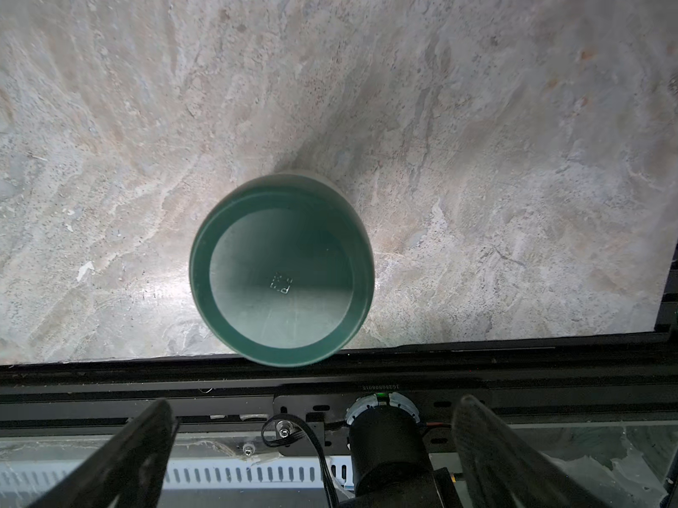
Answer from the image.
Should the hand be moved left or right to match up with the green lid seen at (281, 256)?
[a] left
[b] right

a

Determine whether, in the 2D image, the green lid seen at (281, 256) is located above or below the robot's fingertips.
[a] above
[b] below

a

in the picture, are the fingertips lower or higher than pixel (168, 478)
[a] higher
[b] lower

a

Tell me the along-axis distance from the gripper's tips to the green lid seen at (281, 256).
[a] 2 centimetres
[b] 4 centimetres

b

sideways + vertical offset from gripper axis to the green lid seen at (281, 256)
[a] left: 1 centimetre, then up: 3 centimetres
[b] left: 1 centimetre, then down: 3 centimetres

a

